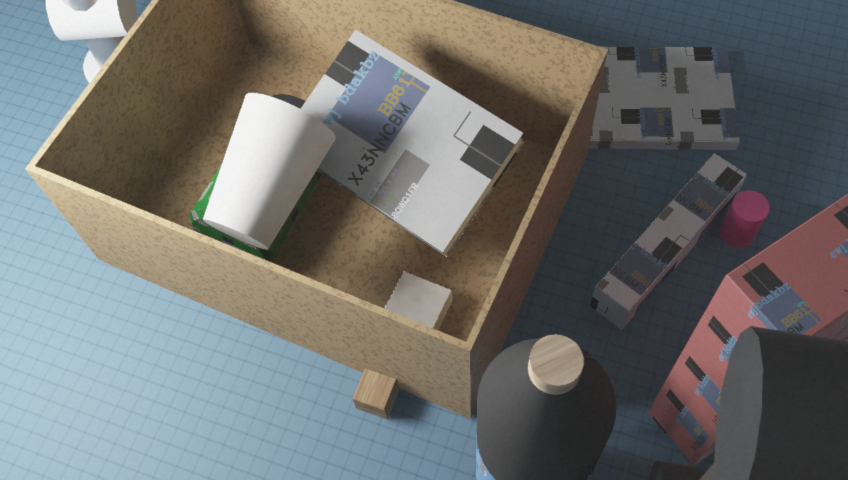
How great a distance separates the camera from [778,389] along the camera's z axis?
0.361 meters

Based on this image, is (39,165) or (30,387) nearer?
(39,165)

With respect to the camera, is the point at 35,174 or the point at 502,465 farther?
the point at 35,174

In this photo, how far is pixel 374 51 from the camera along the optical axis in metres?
0.827

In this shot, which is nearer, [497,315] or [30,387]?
[497,315]

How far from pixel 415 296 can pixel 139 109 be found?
0.317 meters

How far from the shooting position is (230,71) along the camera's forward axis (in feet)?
3.310

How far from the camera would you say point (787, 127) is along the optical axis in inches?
37.23

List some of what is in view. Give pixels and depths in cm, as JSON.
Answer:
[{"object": "book", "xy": [409, 142], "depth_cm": 80.8}, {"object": "block", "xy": [376, 393], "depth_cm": 80.2}]

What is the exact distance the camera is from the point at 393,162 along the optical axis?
0.808m

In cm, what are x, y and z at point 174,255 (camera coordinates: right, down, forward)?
(-21.3, 1.3, 78.6)

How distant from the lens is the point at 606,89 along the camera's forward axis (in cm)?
96.0

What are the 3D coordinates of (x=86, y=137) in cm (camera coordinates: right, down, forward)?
(-29.8, -9.1, 81.3)

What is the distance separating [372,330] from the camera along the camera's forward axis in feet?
2.381

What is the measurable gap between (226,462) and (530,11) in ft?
1.913

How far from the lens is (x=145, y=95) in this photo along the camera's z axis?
875mm

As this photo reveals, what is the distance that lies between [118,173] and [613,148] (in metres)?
0.491

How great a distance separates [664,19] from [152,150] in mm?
568
